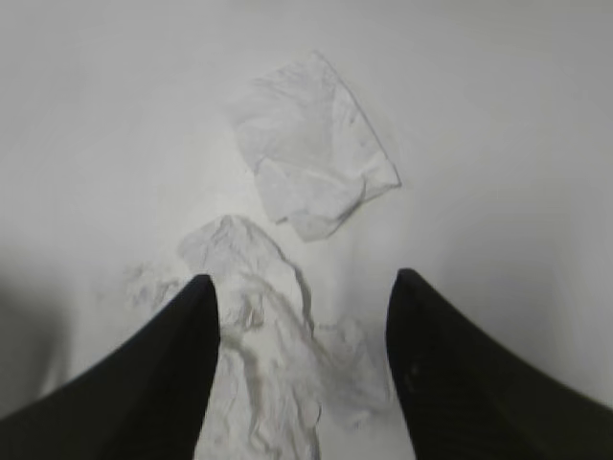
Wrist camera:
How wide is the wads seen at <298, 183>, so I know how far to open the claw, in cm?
around 7 centimetres
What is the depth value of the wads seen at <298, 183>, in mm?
around 258 millimetres
